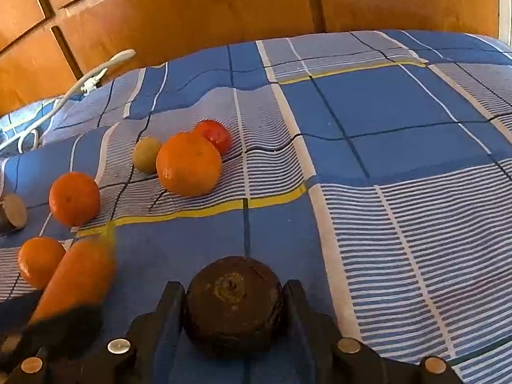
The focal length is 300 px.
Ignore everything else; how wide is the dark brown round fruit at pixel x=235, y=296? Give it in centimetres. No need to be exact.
about 4 cm
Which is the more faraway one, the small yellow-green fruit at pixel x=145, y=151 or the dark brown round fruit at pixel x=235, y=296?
the small yellow-green fruit
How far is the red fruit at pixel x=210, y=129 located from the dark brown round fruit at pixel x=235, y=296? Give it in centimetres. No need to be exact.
about 12 cm
